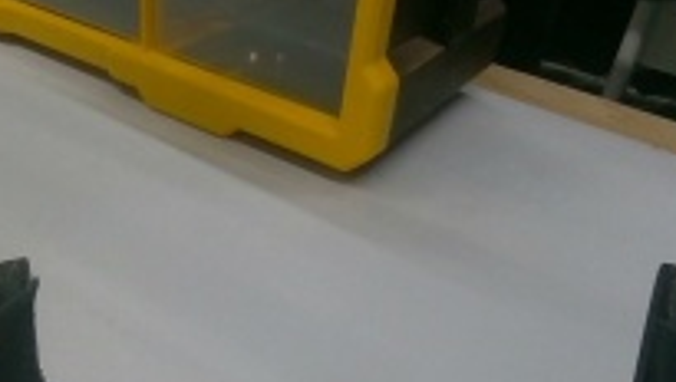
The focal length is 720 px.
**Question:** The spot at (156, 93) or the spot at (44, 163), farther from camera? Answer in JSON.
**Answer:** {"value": "spot at (156, 93)"}

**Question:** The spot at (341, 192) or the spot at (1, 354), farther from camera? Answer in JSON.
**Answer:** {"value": "spot at (341, 192)"}

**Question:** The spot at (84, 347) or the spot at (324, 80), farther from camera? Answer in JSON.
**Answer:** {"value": "spot at (324, 80)"}

